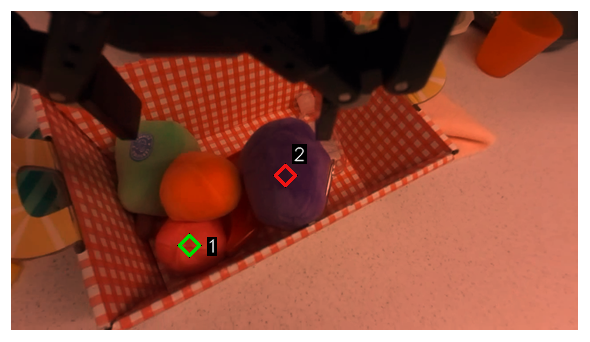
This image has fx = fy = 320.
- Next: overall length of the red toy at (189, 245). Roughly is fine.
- 50 mm
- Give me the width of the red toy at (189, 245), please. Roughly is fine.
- 35 mm
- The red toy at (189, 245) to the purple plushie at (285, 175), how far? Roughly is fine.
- 86 mm
